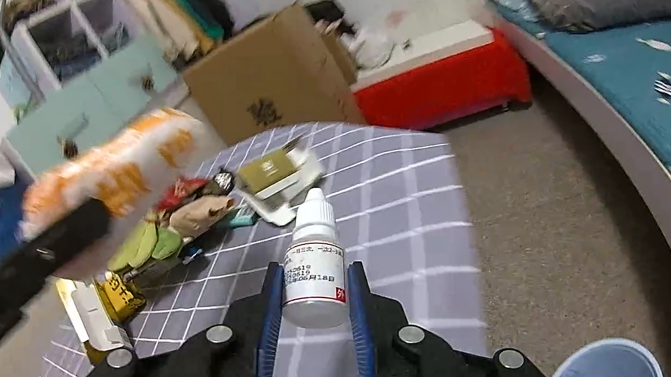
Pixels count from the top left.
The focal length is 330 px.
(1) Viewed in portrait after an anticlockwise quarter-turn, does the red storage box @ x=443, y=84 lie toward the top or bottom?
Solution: top
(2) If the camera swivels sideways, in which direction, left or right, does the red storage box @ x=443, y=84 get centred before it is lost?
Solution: right
